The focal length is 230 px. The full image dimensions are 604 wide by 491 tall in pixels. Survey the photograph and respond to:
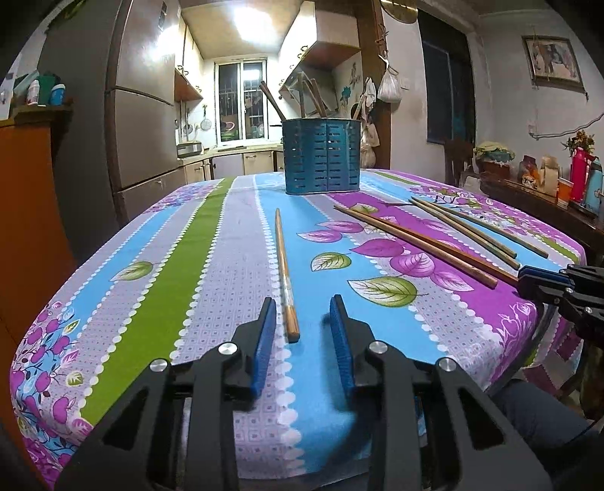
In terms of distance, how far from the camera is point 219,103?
2.803m

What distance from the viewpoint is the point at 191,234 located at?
10.11 inches

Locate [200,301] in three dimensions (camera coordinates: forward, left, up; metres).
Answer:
(0.142, 0.068, -0.037)

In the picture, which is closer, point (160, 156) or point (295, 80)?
point (160, 156)

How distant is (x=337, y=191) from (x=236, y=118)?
10.866ft

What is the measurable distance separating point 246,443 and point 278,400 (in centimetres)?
2.4

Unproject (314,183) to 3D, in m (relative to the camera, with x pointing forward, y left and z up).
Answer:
(0.410, -0.023, 0.112)

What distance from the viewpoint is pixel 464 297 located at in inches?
5.04

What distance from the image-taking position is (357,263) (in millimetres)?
182

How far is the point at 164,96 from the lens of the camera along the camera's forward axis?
2.502 ft

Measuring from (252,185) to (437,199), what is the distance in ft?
1.312

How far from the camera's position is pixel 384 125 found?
134.1 cm

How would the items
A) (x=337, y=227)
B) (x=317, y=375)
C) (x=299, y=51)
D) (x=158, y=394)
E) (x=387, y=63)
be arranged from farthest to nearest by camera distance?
(x=299, y=51), (x=387, y=63), (x=337, y=227), (x=317, y=375), (x=158, y=394)

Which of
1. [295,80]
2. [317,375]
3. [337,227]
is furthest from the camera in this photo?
[295,80]

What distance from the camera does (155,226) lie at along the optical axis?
0.992 ft

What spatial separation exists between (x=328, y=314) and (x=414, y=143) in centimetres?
169.0

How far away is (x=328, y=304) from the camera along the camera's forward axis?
13.7 centimetres

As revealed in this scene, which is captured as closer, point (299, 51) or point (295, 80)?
point (299, 51)

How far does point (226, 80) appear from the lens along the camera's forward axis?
2.670m

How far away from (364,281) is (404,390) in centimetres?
10.5

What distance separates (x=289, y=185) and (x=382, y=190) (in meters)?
0.180

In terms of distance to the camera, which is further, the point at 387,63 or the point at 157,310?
the point at 387,63

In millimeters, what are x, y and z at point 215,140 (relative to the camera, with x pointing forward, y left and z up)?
(2947, 1246, 1510)
